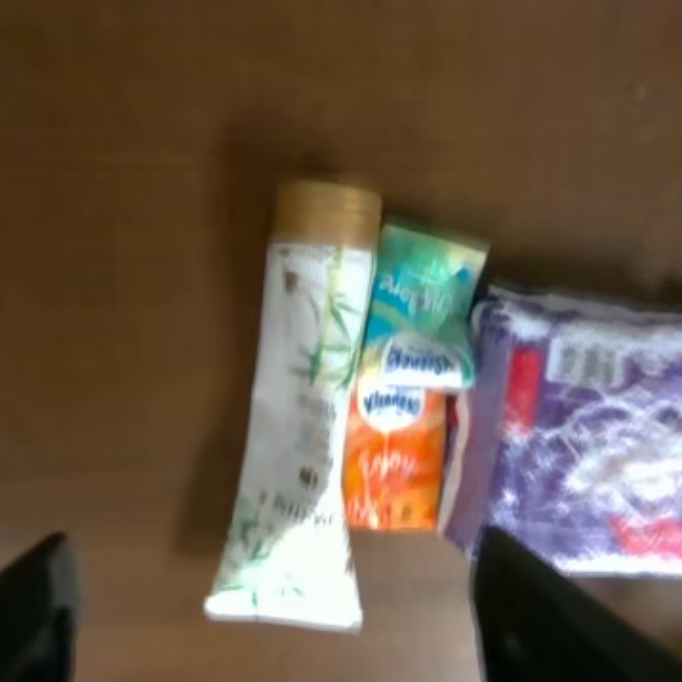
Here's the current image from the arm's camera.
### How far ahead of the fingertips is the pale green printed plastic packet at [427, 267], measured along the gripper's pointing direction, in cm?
About 19.4 centimetres.

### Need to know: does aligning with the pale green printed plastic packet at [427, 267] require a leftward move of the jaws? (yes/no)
No.

